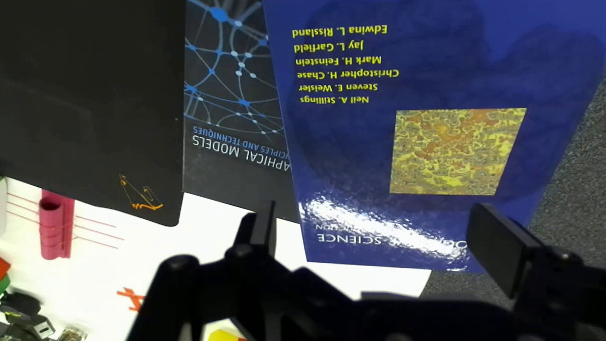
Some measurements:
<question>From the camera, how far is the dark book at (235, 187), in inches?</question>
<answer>about 13.6 in</answer>
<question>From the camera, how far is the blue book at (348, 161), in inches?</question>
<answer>about 9.9 in</answer>
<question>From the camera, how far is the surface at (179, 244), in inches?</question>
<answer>about 20.8 in</answer>
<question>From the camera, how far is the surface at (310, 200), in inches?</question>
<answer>about 11.2 in</answer>
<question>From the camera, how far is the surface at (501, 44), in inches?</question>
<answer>about 7.2 in</answer>
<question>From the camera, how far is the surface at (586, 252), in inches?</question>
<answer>about 55.6 in</answer>
